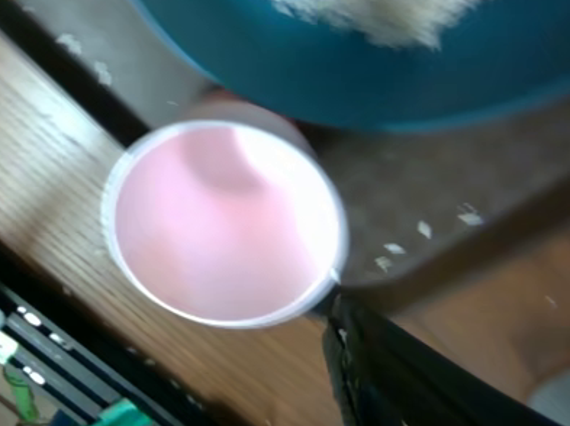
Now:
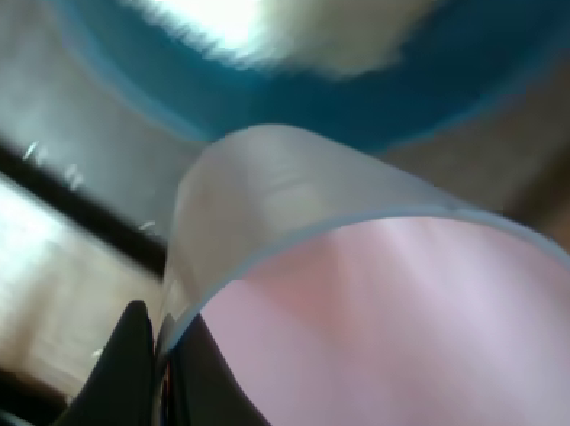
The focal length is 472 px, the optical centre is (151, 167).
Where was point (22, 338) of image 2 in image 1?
[32, 226]
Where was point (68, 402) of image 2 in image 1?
[66, 292]
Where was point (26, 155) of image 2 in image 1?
[58, 41]
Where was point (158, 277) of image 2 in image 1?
hidden
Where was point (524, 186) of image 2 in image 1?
out of view
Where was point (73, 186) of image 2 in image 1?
[100, 81]
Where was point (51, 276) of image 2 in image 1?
[67, 170]
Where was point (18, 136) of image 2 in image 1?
[55, 22]
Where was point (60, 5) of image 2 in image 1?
out of view
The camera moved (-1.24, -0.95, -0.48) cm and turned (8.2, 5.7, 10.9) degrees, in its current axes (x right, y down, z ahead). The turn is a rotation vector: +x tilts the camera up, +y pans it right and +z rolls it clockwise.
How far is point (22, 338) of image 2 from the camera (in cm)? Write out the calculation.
Same point in image 1: (32, 226)
Lens distortion: small
With the camera's turn undone = (32, 226) rotated by (-8.2, -5.7, -10.9) degrees = (-3, 327)
Shift in x = -3 - 22 = -25 px
Pixels from centre = -3 - 151 = -154 px
Depth = (focal length * move right - pixels from centre * move ahead) / shift = (472 * (-1.24) - (-154) * (-0.48)) / (-25) = (-585.28 - 73.92) / (-25) = -659.2 / (-25) = 26.4 cm
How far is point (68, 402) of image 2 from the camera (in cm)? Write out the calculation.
Same point in image 1: (66, 292)
Lens distortion: small
With the camera's turn undone = (66, 292) rotated by (-8.2, -5.7, -10.9) degrees = (45, 391)
Shift in x = 45 - 68 = -23 px
Pixels from centre = 45 - 151 = -106 px
Depth = (focal length * move right - pixels from centre * move ahead) / shift = (472 * (-1.24) - (-106) * (-0.48)) / (-23) = (-585.28 - 50.88) / (-23) = -636.16 / (-23) = 27.7 cm
